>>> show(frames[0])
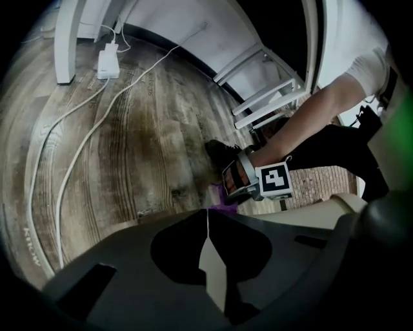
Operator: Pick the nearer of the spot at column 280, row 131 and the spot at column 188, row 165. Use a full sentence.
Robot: Between the spot at column 280, row 131 and the spot at column 188, row 165, the one that comes first in depth is the spot at column 280, row 131.
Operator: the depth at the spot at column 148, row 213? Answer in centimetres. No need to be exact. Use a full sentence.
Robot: The spot at column 148, row 213 lies at roughly 20 cm from the camera.
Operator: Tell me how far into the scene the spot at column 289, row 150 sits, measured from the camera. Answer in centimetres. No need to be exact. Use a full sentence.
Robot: The z-distance from the camera to the spot at column 289, row 150 is 19 cm.
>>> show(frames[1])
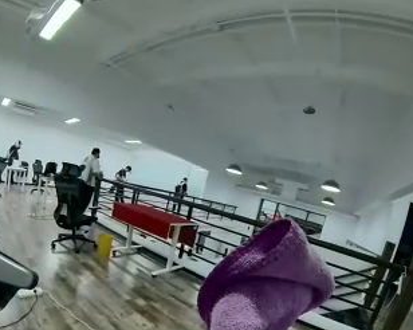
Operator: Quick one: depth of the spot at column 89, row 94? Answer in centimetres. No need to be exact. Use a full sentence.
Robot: The range from the camera to the spot at column 89, row 94 is 422 cm.
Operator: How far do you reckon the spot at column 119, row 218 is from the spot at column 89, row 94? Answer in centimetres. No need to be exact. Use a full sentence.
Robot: The spot at column 89, row 94 lies at a distance from the spot at column 119, row 218 of about 298 cm.
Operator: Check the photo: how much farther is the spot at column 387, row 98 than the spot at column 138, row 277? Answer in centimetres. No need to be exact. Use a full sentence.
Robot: With the spot at column 138, row 277 set to zero depth, the spot at column 387, row 98 sits at 44 cm.
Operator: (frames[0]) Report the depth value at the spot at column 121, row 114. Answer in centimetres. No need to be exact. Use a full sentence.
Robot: From where the picture was taken, the spot at column 121, row 114 is about 22 cm away.
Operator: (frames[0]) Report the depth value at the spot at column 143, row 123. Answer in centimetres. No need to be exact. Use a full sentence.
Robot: The estimated depth of the spot at column 143, row 123 from the camera is 27 cm.
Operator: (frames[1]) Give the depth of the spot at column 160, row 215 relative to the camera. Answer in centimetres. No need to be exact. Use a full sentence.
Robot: The distance between the camera and the spot at column 160, row 215 comes out to 254 cm.
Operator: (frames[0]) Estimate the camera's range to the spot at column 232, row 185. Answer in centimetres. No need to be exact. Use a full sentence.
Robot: The distance from the camera to the spot at column 232, row 185 is 24 cm.
